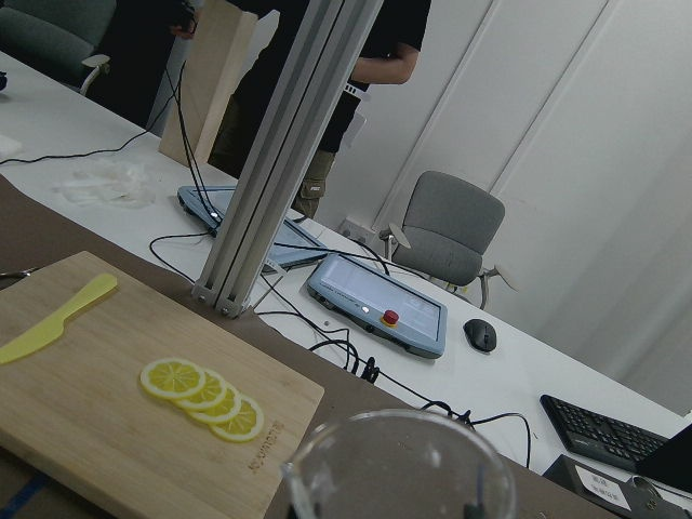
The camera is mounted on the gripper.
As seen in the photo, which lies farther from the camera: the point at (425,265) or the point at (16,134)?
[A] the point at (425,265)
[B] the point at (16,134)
A
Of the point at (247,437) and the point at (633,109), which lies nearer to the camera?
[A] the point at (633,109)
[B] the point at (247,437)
B
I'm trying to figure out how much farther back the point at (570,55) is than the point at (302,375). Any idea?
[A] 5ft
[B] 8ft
A
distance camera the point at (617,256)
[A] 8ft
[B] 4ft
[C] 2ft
A
